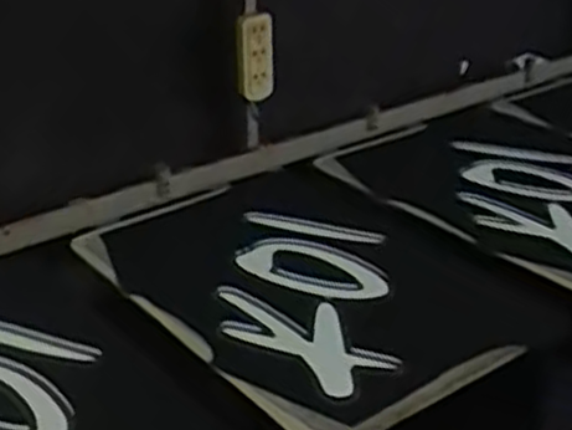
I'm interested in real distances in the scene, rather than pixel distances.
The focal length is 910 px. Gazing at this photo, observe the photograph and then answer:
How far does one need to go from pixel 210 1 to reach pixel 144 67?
0.503 feet

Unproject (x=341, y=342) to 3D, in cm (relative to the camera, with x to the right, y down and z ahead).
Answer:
(6.5, 14.9, 107.4)

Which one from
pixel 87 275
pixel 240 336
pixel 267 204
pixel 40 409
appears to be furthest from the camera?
pixel 267 204

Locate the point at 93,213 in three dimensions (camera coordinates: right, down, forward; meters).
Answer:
(-0.296, -0.003, 1.377)

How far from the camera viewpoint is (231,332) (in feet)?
3.54

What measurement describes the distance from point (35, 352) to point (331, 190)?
0.61 metres

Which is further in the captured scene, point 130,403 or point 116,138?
point 116,138

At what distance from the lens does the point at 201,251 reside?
127.2cm

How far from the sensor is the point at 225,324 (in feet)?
3.59

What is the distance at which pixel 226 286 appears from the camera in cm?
117.3

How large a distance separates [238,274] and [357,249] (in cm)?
17.2

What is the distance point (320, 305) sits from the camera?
112.9 centimetres

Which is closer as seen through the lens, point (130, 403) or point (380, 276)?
point (130, 403)

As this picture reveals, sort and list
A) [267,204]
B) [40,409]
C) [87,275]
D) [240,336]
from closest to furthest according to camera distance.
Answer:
[40,409] < [240,336] < [87,275] < [267,204]

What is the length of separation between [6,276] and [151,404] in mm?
318

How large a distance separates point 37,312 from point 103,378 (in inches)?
5.55

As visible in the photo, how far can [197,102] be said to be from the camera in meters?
1.48

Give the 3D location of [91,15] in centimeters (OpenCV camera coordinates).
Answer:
(-32.7, -33.5, 149.2)

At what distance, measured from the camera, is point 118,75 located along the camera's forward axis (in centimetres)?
147.2

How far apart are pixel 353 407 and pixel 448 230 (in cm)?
45.1

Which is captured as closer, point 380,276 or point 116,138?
point 380,276

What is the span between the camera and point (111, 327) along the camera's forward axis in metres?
1.10

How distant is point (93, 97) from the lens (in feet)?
4.78
